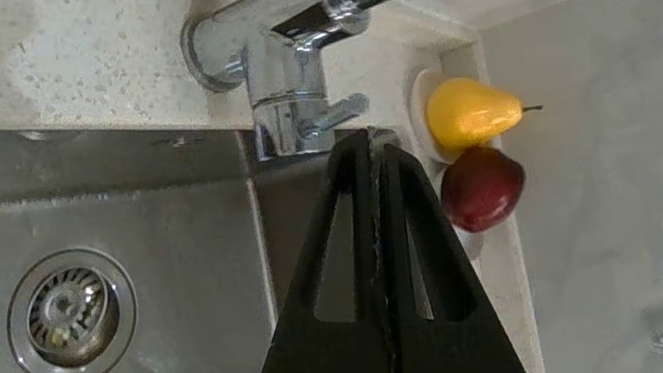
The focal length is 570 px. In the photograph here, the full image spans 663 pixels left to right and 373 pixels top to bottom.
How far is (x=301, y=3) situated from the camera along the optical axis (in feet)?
1.083

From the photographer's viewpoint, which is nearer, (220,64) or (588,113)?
(220,64)

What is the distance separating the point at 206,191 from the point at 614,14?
1.563 feet

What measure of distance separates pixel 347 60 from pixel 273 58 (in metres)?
0.192

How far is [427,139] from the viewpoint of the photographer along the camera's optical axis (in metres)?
0.620

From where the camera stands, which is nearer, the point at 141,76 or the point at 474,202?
the point at 141,76

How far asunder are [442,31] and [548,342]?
14.53 inches

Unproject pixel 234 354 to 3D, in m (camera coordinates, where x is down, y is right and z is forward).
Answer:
(0.187, -0.109, 0.631)

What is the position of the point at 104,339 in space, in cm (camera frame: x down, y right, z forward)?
(14.0, -20.9, 51.4)

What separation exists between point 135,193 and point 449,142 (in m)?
0.334

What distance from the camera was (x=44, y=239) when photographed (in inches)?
19.13

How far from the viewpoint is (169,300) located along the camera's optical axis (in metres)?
0.577

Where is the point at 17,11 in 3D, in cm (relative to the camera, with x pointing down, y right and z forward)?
(-8.8, -15.9, 27.7)

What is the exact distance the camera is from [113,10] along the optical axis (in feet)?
1.061

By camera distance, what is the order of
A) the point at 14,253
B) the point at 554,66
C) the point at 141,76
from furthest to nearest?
the point at 554,66, the point at 14,253, the point at 141,76

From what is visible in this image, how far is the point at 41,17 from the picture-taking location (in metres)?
0.288

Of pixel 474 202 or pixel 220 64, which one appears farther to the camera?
pixel 474 202

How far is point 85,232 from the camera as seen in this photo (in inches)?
20.34

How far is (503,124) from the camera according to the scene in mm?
613

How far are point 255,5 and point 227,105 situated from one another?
0.076m

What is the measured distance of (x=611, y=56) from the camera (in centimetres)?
59.2

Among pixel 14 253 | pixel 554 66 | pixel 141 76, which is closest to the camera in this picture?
pixel 141 76

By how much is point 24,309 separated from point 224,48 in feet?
0.942
